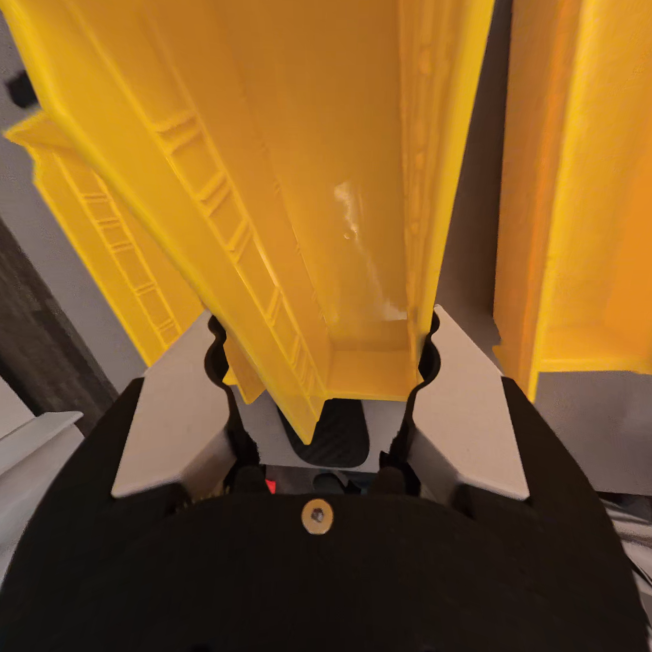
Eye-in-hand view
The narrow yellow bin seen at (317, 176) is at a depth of 0.17 metres.
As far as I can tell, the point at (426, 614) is 0.04 metres from the camera.
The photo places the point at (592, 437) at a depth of 0.33 metres.
